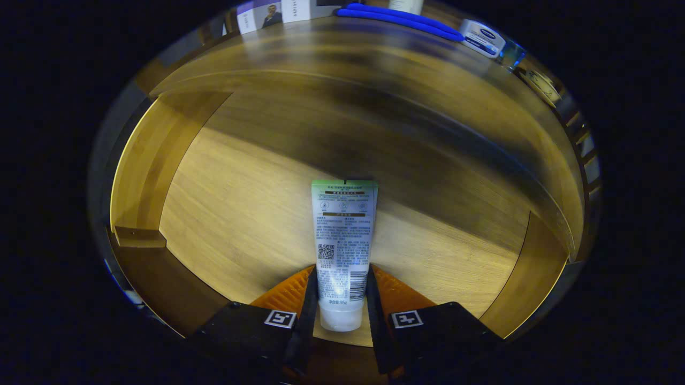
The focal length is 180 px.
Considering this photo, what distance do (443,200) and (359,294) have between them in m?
0.124

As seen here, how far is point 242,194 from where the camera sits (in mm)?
148

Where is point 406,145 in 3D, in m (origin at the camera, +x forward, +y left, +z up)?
(0.156, -0.059, 0.061)

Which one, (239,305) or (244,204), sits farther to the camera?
(244,204)

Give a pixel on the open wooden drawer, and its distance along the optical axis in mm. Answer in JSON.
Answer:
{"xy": [225, 214], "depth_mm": 144}

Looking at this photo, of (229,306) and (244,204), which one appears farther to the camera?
(244,204)

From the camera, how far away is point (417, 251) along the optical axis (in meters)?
0.143

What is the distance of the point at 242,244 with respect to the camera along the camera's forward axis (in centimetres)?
14.1

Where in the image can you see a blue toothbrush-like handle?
[398,19]

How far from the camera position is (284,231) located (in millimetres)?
145

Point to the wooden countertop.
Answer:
(342, 48)

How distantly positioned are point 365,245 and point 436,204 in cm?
8.0

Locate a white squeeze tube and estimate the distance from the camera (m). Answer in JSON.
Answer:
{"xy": [342, 246], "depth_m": 0.132}

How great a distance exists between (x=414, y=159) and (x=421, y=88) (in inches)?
5.03

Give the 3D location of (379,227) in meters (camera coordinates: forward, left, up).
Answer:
(0.146, -0.028, -0.027)

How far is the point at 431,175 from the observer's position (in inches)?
6.00

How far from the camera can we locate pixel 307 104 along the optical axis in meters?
0.160

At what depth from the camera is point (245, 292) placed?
13.4 centimetres

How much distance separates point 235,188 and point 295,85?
0.507 ft

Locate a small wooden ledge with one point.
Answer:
[138, 237]

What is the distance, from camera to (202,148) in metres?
0.152
